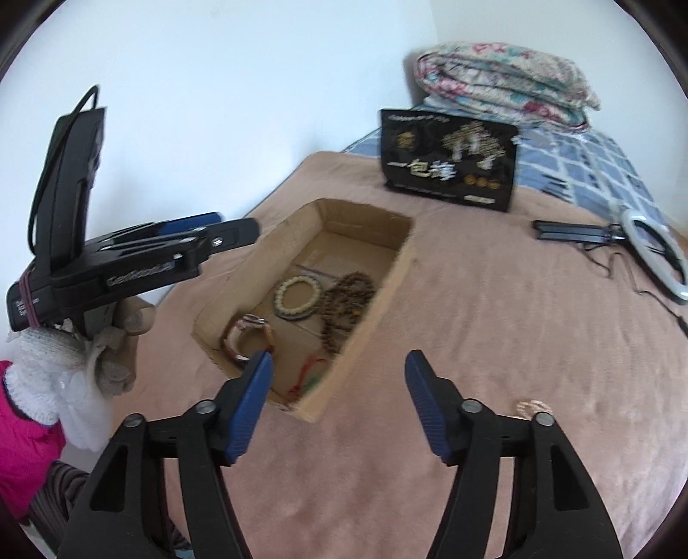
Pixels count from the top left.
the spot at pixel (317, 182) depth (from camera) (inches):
20.7
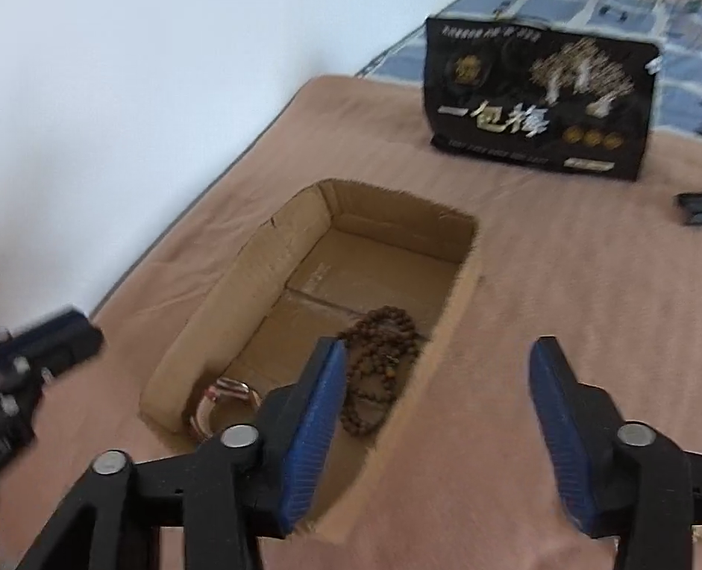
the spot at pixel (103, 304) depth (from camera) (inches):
18.9
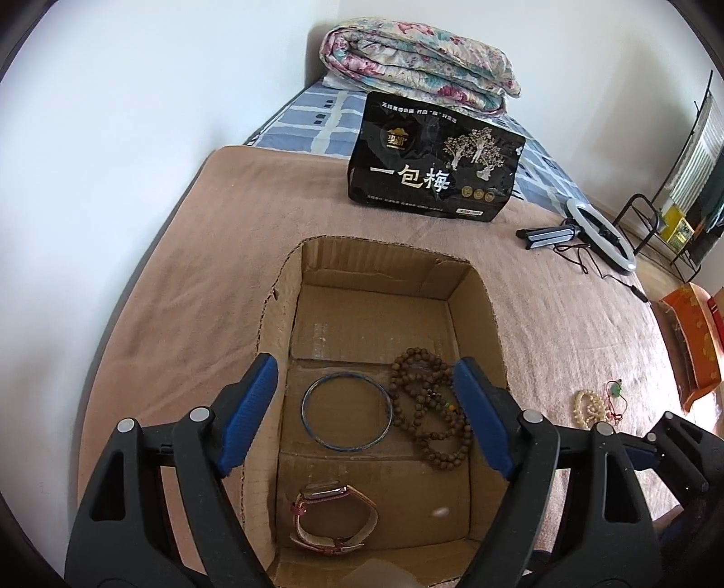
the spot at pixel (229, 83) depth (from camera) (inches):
13.4
